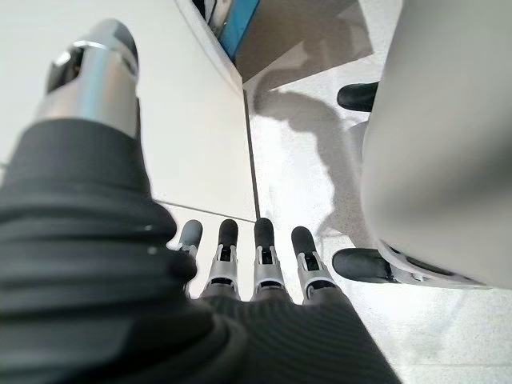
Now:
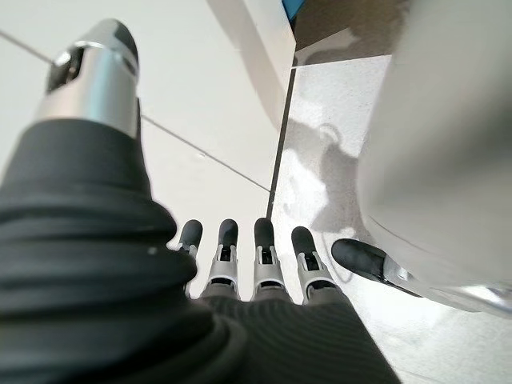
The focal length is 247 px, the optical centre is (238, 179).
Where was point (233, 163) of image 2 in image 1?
[217, 205]
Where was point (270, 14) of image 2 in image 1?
[213, 57]
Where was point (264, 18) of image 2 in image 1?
[209, 61]
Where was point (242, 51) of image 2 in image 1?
[198, 96]
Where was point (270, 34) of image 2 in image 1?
[218, 74]
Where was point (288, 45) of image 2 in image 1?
[236, 80]
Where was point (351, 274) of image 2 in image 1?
[359, 283]
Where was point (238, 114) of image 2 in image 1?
[210, 155]
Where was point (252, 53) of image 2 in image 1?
[207, 95]
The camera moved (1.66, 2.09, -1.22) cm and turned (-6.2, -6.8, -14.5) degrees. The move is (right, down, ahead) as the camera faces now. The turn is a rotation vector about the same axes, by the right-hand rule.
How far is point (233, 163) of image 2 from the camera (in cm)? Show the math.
In image 1: (217, 205)
Lens distortion: small
With the camera's turn undone = (217, 205) rotated by (6.2, 6.8, 14.5) degrees = (244, 176)
Parallax in y = 176 - 163 = 13 px
Pixels from centre = 176 - 179 = -3 px
Depth = (focal length · move down - pixels from centre · move ahead) / parallax = (247 · 2.09 - (-3) · (-1.22)) / 13 = (516.23 - 3.66) / 13 = 512.57 / 13 = 39.4 cm
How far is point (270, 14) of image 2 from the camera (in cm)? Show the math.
In image 1: (213, 57)
Lens distortion: small
With the camera's turn undone = (213, 57) rotated by (6.2, 6.8, 14.5) degrees = (278, 23)
Parallax in y = 23 - 14 = 9 px, too small to triangulate
Estimated depth ≈ 46.7 cm
